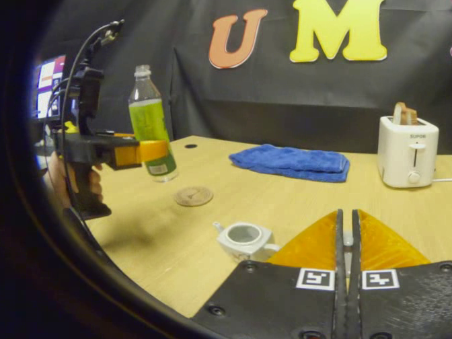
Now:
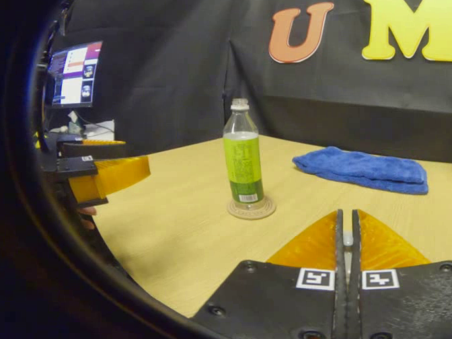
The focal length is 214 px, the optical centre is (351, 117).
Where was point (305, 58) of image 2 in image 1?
[240, 63]
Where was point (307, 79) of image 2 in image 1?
[242, 83]
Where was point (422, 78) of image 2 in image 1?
[343, 77]
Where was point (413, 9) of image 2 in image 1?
[337, 13]
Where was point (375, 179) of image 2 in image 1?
[299, 170]
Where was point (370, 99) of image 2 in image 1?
[296, 99]
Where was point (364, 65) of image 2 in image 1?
[292, 67]
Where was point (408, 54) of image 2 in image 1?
[330, 56]
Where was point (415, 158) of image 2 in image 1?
[340, 150]
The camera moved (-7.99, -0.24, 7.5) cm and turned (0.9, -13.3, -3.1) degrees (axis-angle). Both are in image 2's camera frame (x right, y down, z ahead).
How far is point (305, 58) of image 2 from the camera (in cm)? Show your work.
Match in image 1: (240, 63)
Lens distortion: too large to triangulate
Depth ~ 79.6 cm
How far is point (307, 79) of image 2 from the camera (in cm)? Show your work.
Match in image 1: (242, 83)
Lens distortion: too large to triangulate
Depth ~ 79.0 cm
